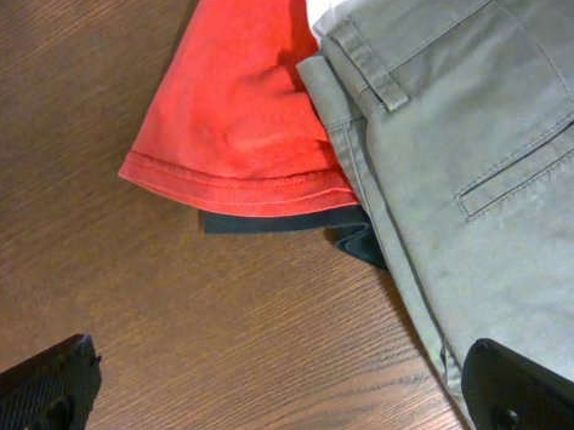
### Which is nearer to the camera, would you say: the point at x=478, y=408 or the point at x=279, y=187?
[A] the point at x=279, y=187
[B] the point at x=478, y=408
[B] the point at x=478, y=408

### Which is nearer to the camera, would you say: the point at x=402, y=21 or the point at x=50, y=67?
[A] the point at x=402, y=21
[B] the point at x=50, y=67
[A] the point at x=402, y=21

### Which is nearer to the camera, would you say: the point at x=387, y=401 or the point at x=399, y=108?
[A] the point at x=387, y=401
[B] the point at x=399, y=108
[B] the point at x=399, y=108

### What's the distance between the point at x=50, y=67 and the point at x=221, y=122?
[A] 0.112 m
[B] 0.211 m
[A] 0.112 m

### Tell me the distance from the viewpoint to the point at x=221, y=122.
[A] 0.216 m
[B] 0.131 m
[A] 0.216 m

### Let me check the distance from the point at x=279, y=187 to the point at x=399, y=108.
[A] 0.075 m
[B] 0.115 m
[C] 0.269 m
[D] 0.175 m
[A] 0.075 m

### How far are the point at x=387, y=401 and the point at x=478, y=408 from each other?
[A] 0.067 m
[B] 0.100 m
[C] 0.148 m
[C] 0.148 m

